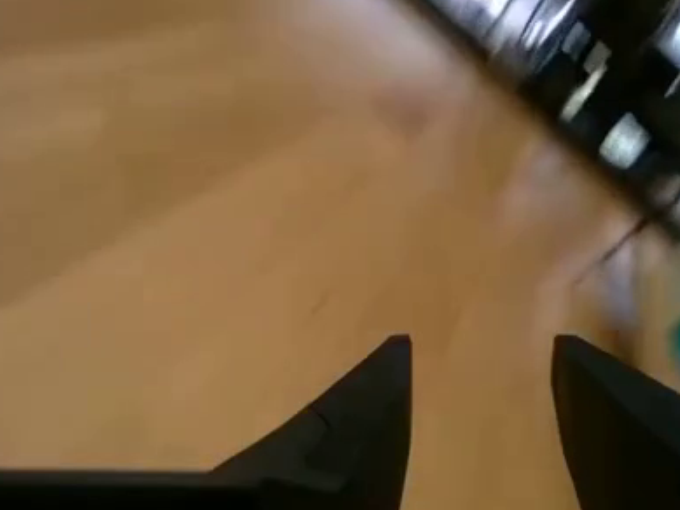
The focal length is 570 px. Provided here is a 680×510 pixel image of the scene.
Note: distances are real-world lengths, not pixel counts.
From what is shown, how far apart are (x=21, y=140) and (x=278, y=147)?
130mm

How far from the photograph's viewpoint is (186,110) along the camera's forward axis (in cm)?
31.0

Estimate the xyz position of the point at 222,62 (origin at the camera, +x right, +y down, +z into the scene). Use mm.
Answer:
(-69, -117, 359)

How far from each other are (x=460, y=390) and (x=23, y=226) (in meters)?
0.202

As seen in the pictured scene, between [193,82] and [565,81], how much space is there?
1.692 feet

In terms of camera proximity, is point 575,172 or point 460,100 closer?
point 460,100

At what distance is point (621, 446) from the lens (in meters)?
0.071

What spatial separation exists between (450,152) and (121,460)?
354 millimetres

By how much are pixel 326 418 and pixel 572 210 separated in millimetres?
535

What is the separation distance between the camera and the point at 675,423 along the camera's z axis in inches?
2.52

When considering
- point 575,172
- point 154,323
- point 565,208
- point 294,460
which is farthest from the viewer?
point 575,172

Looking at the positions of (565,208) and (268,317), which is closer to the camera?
(268,317)

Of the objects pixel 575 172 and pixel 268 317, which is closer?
pixel 268 317

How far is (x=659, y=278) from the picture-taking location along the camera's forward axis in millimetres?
427

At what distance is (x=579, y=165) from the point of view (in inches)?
25.75

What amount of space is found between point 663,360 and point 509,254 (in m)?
0.130

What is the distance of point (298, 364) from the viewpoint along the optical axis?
0.243m

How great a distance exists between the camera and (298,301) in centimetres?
26.6

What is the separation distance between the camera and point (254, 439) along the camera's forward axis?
0.211 metres

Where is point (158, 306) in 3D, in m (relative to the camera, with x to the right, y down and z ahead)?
(-0.067, 0.019, 0.225)

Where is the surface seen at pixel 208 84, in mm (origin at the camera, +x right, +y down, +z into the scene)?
(-72, -97, 336)

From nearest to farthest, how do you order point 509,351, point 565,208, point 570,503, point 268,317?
point 268,317 → point 570,503 → point 509,351 → point 565,208

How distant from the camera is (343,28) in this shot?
50.2 cm
